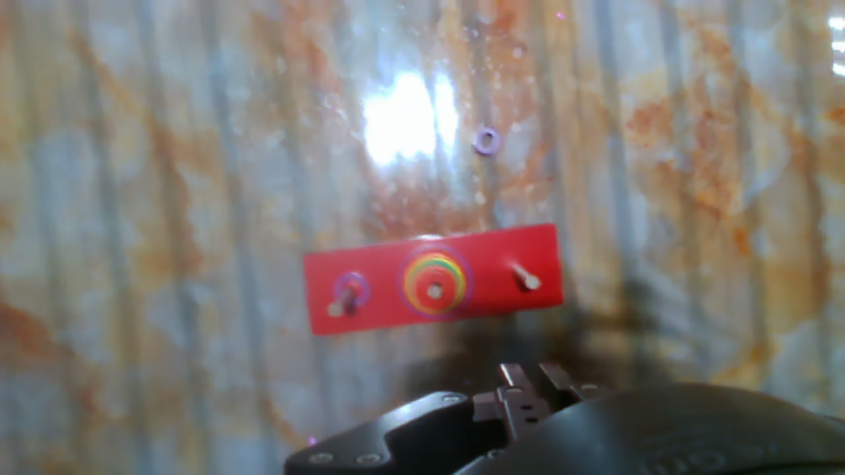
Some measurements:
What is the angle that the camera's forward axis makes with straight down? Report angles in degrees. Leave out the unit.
4
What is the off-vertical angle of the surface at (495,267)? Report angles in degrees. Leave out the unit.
87
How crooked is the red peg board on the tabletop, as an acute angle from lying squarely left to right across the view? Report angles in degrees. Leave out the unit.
7
